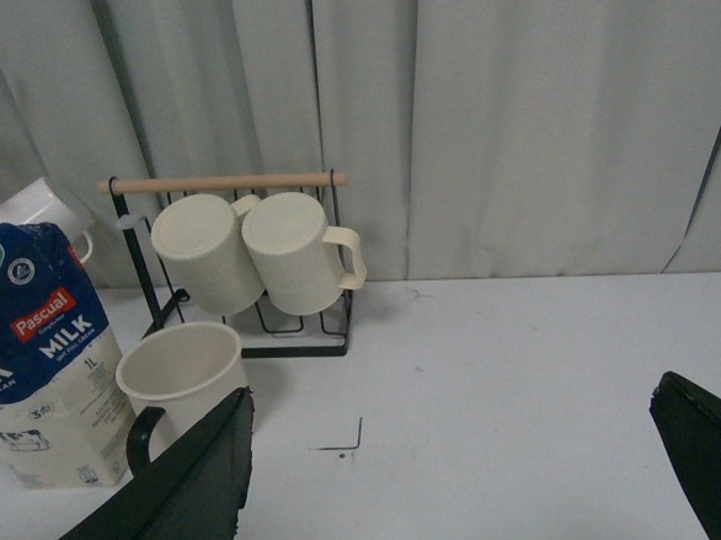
Prompt: The cup at [292, 244] sideways from the fingers: how far?
Response: left 9.6 centimeters

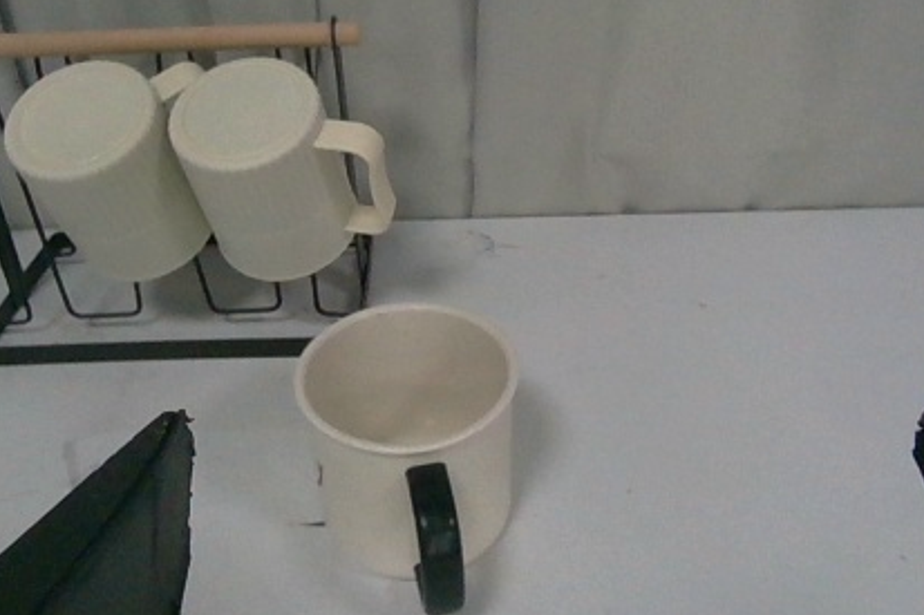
Prompt: The cup at [406, 385] sideways from the fingers: how far?
Response: left 2.9 centimeters

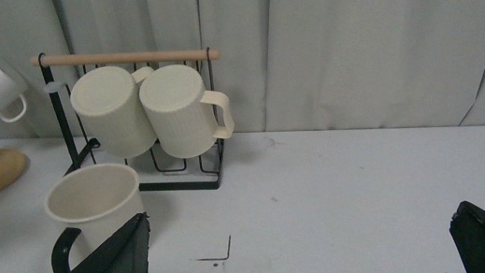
Prompt: The cup at [177, 101] sideways from the fingers: how far?
Response: left 9.8 centimeters

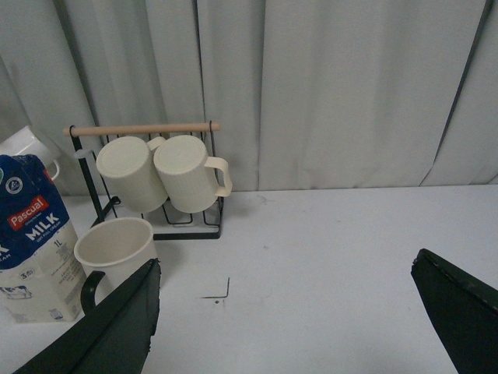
Prompt: The small white mug at [117, 245] sideways from the fingers: how far?
Response: left 19.7 centimeters

